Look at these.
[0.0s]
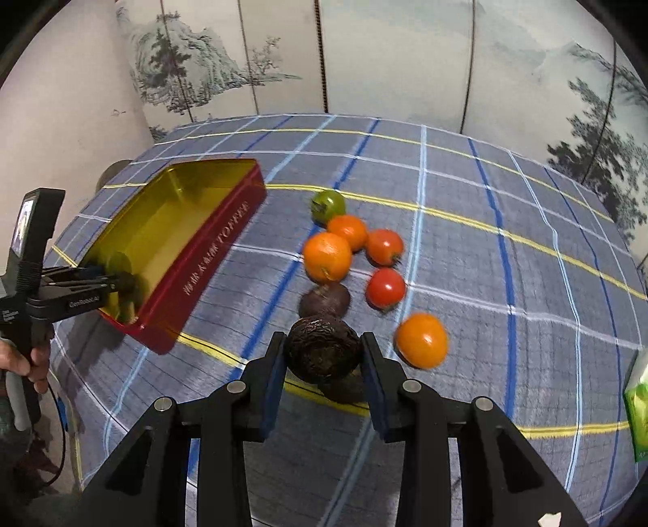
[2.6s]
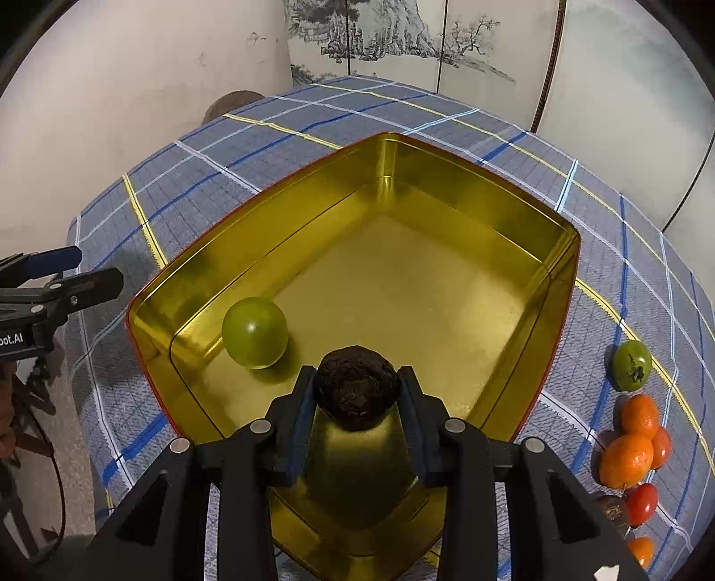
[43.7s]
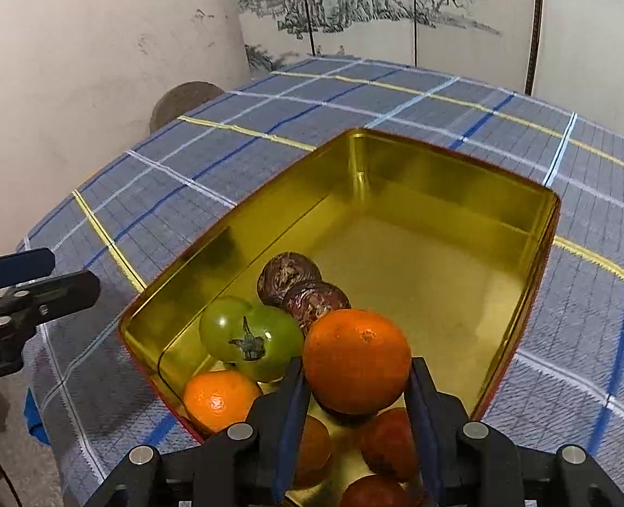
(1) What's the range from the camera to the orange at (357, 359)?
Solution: 9.6 cm
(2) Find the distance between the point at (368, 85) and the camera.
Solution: 48.0 cm
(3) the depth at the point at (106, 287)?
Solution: 26.2 cm
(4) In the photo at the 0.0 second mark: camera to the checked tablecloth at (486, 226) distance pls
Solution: 24.3 cm
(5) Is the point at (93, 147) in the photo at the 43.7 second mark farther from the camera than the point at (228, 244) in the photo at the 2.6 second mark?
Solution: yes
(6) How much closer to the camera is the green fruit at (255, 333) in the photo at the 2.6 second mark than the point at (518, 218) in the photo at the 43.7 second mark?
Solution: 9.0 cm
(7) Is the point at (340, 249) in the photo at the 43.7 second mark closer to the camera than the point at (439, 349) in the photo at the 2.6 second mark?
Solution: no
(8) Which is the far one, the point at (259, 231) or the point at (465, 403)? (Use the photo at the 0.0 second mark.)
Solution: the point at (259, 231)
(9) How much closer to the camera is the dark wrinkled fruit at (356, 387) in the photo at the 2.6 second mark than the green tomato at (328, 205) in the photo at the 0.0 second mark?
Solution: 13.3 cm
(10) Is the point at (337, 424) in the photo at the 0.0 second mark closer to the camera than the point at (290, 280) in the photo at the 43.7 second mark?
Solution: yes
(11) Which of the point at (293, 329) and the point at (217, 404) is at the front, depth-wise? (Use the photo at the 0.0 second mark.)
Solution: the point at (217, 404)
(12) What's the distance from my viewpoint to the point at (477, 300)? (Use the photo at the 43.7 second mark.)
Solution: 18.9 cm
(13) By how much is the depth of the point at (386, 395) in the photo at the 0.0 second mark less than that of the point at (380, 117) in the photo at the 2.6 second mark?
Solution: 25.9 cm
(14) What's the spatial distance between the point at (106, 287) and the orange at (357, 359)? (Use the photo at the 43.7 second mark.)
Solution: 25.9 cm
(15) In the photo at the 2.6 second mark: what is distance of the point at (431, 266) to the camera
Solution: 18.1 cm
